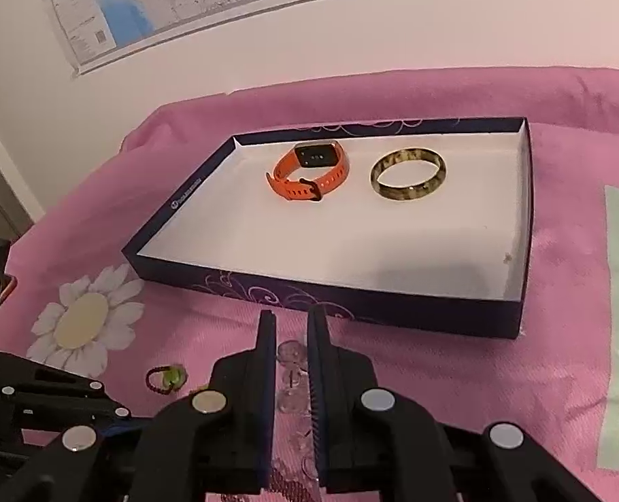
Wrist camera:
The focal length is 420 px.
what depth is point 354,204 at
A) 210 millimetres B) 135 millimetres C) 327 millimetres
C

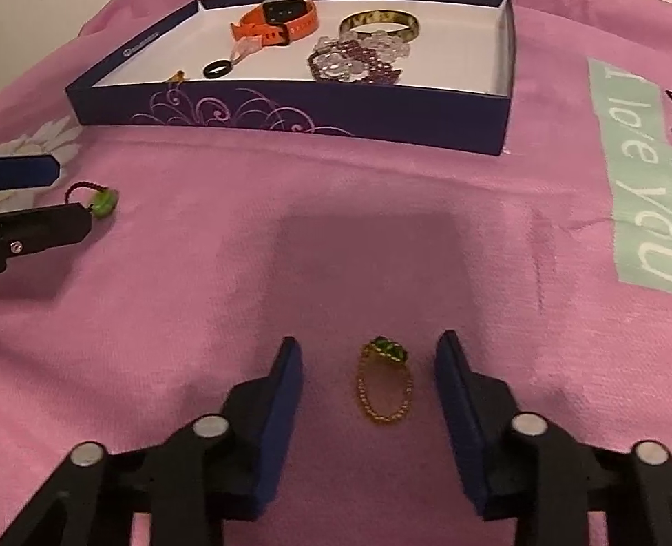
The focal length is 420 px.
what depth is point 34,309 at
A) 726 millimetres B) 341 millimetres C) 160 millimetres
C

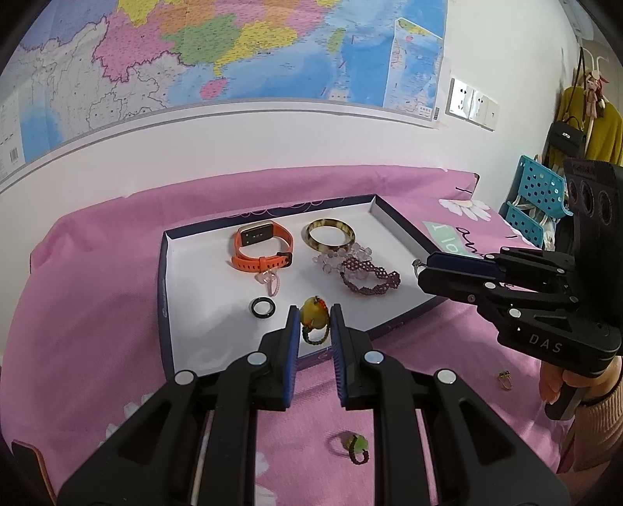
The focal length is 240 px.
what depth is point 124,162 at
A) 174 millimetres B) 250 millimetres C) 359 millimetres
B

